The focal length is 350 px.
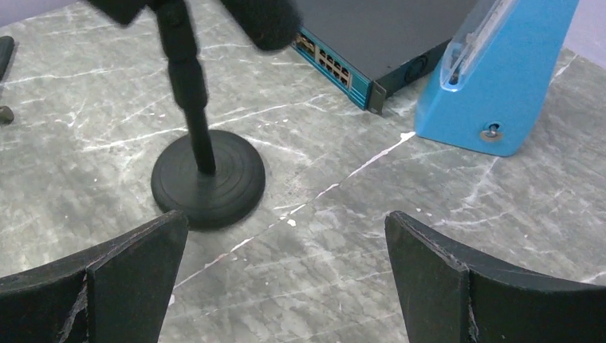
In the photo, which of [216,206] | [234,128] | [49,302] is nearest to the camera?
[49,302]

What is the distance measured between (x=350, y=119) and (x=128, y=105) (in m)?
0.264

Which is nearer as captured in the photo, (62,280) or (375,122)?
(62,280)

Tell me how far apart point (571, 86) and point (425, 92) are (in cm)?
19.7

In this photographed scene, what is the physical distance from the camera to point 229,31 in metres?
0.493

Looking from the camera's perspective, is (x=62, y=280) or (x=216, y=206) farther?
(x=216, y=206)

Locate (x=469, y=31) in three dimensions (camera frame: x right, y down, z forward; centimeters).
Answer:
(15.7, -13.2, 32.8)

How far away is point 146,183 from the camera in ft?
1.145

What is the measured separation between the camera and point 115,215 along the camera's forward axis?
12.94 inches

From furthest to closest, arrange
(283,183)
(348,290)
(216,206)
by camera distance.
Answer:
(283,183)
(216,206)
(348,290)

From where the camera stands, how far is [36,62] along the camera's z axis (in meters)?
0.457

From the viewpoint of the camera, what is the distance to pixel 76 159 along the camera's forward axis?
36.7cm

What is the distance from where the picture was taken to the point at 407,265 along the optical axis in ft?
0.398

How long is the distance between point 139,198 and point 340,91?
0.256m

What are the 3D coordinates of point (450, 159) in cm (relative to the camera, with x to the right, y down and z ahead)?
(15.4, -1.2, 36.5)

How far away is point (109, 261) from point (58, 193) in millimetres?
320

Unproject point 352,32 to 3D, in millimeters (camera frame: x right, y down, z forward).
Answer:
(59, -167, 418)

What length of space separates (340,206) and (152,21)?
0.404m

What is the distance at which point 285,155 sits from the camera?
1.211ft

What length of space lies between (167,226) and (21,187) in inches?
12.71

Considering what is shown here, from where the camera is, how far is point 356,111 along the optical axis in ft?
1.326

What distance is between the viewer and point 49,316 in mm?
68

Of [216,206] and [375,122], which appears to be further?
[375,122]
